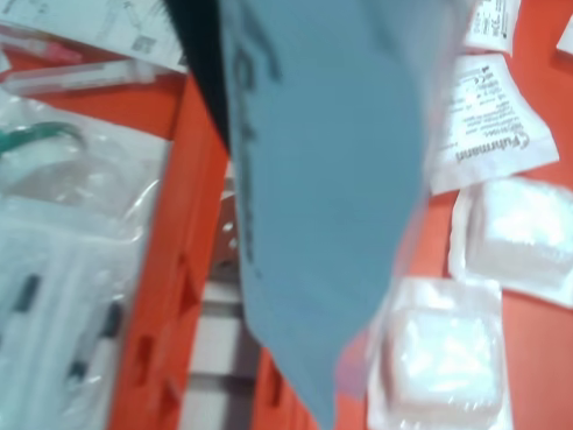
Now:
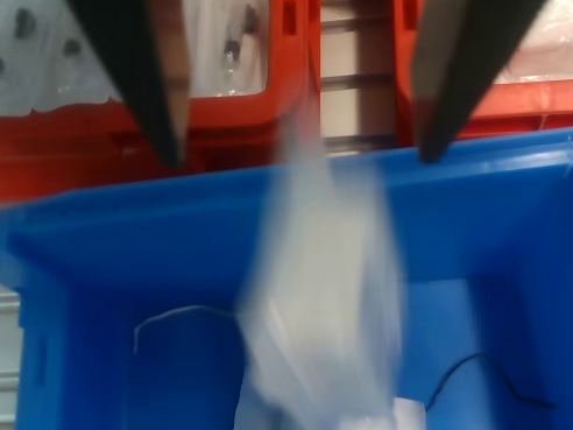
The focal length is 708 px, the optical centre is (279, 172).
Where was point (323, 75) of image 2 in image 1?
[193, 370]
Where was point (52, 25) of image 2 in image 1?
out of view
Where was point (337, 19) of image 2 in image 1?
[222, 299]
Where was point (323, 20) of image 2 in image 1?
[206, 299]
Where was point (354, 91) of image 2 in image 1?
[223, 398]
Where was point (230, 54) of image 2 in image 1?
[74, 377]
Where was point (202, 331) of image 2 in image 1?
out of view
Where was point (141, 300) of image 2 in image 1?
out of view
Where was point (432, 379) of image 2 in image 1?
out of view
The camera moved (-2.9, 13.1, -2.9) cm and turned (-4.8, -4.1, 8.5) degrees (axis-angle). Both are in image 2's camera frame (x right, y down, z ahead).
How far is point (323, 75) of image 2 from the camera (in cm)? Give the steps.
Same point in image 1: (193, 370)
Lens distortion: small
Corrected for the turn = (193, 370) rotated by (4.8, 4.1, -8.5) degrees = (270, 313)
Parallax in y = 313 − 75 = 238 px
Pixels from centre = 313 − 172 = 141 px
Depth = (focal length × move down − pixels from centre × move ahead) ÷ parallax = (708 × 13.1 − 141 × (-2.9)) ÷ 238 = (9274.8 − (-408.9)) ÷ 238 = 9683.7 ÷ 238 = 40.7 cm
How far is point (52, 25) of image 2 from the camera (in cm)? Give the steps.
Same point in image 1: out of view, so can't triangulate
Estimated depth ≈ 36.1 cm
